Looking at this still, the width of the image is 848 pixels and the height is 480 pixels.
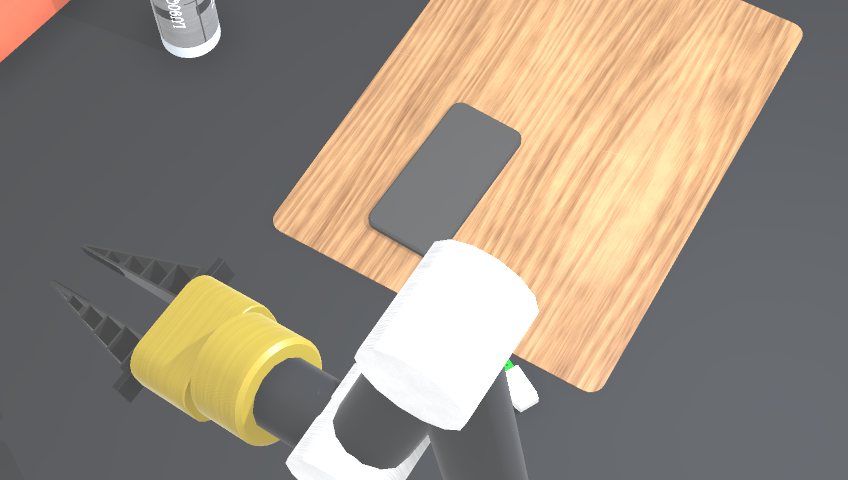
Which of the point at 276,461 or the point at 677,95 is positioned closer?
the point at 276,461

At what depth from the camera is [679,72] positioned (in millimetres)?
1260

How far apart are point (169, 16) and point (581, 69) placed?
0.36m

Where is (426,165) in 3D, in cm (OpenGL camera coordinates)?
(0.2, 6.2, -120.9)

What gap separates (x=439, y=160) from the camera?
1.21 m

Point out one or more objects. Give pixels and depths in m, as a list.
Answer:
- phone (445,179): 1.202 m

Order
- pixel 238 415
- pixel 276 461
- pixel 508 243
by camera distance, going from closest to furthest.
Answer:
pixel 238 415
pixel 276 461
pixel 508 243

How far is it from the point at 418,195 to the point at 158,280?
0.28m

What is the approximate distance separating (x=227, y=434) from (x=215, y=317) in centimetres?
22.3

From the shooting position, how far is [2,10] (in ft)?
4.06

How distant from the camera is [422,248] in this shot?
1.17 metres

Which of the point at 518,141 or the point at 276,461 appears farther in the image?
the point at 518,141

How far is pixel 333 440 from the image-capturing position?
0.81m

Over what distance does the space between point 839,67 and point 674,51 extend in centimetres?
14.4

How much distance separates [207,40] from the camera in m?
1.26

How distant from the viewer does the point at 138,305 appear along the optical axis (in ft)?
3.81

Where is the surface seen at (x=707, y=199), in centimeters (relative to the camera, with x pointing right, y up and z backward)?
(23.5, 3.4, -119.9)

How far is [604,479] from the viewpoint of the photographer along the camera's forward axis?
1.09m
